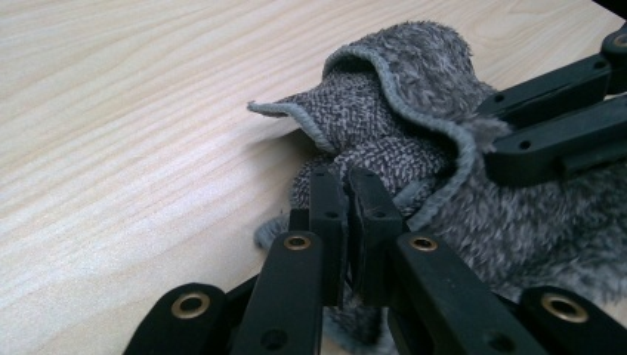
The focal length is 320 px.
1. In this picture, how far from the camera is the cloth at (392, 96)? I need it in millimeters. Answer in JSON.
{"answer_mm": 106}
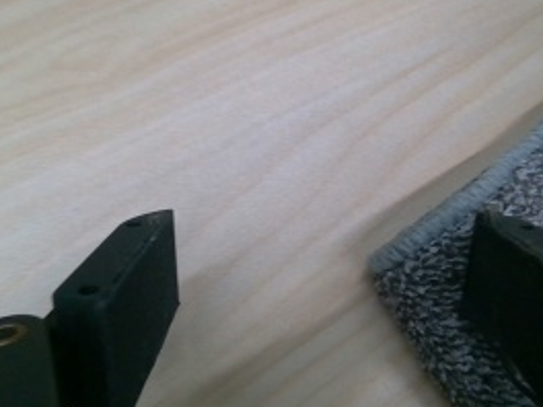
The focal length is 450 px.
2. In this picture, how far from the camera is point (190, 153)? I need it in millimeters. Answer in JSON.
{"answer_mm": 131}
